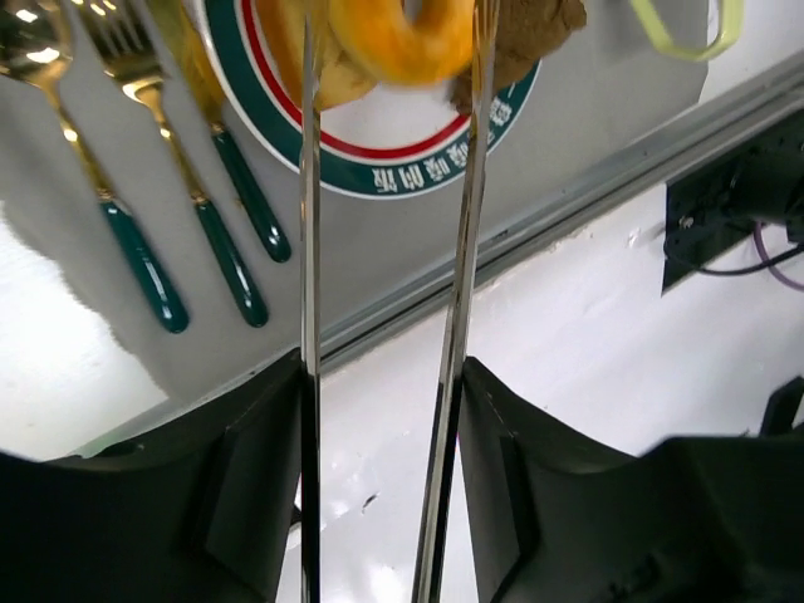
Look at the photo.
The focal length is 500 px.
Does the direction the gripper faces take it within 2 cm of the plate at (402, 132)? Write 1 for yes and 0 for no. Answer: 0
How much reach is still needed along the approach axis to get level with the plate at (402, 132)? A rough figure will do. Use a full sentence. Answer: The approach depth from the fingertips to the plate at (402, 132) is about 7 in.
